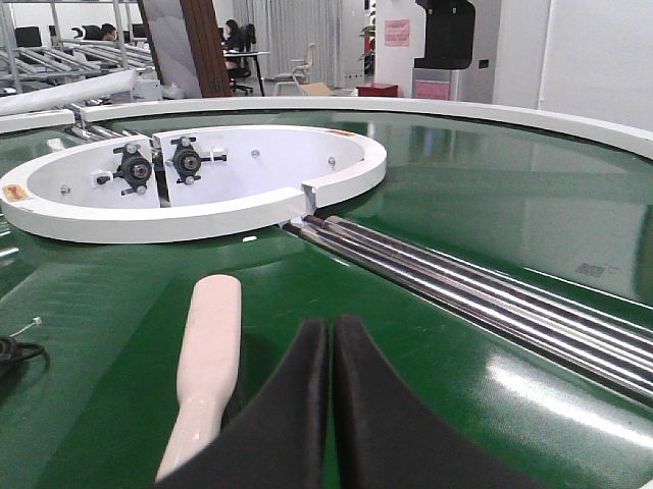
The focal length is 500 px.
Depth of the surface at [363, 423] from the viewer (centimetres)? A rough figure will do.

7

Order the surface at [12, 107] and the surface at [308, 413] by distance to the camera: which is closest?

surface at [308, 413]

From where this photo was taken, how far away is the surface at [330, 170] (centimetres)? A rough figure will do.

109

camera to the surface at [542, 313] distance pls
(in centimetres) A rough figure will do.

46

